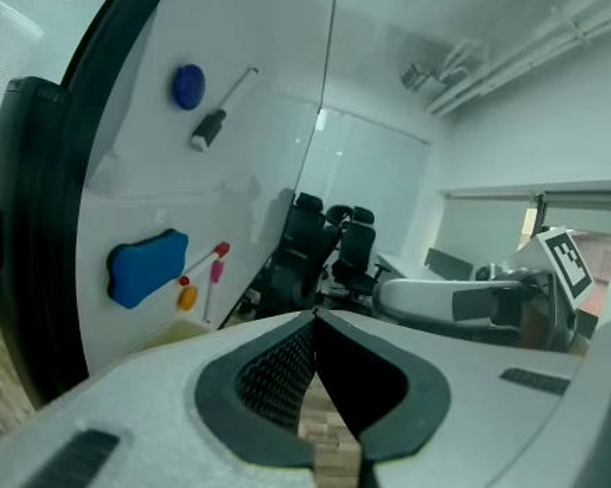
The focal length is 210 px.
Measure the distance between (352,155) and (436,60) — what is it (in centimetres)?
184.7

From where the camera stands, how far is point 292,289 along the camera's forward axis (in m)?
1.467

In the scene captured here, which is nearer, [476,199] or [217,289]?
[217,289]

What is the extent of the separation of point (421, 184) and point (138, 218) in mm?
3002

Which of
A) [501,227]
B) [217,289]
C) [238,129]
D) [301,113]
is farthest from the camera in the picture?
[501,227]

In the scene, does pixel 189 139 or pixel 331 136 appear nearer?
pixel 189 139

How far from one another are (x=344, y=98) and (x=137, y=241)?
116.14 inches

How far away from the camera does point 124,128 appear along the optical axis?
74 millimetres

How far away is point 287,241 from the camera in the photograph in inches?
83.75

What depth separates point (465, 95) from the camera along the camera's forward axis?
164.6 cm

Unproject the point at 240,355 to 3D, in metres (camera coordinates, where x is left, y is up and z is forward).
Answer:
(0.022, -0.039, 0.070)

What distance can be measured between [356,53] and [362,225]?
7.798 feet

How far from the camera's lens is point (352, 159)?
2471mm

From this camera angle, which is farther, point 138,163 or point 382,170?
point 382,170

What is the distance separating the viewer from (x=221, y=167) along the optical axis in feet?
0.663

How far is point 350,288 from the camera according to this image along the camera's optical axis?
227.1 cm

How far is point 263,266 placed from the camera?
876mm

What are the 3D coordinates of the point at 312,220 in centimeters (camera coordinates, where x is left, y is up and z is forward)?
(-8.0, 26.8, 239.1)

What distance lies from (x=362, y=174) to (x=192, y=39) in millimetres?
2665

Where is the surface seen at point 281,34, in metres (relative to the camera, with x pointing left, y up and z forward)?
(0.031, 0.261, 0.185)

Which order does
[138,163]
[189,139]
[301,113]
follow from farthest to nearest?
1. [301,113]
2. [189,139]
3. [138,163]

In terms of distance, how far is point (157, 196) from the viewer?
123mm

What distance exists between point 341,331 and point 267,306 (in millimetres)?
1544
